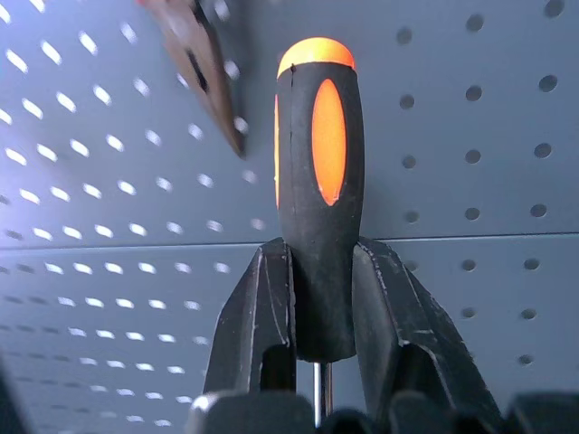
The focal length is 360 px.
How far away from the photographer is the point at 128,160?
17.8 cm

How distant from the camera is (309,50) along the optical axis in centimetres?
8.8

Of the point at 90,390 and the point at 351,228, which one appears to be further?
the point at 90,390

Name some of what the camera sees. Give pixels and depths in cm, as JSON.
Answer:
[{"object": "screwdriver", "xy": [321, 181], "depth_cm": 8.7}]

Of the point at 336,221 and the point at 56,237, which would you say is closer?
the point at 336,221

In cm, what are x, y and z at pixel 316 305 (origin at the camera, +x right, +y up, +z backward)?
(0.7, -2.1, -8.7)

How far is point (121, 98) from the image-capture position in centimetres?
16.7

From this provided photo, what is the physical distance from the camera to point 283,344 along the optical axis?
6.2 centimetres

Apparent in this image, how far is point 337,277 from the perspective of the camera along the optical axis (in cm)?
8.7

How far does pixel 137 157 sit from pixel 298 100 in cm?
11.9

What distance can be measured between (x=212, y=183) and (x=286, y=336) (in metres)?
0.127

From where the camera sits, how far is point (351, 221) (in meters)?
0.089

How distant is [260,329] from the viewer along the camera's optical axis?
0.065m

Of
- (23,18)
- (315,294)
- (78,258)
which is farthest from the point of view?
(78,258)

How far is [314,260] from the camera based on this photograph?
0.087 metres

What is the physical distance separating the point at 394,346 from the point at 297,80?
2.52 inches

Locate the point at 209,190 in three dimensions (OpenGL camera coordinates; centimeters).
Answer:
(-4.0, 1.4, -17.9)

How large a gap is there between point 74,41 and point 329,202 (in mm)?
151
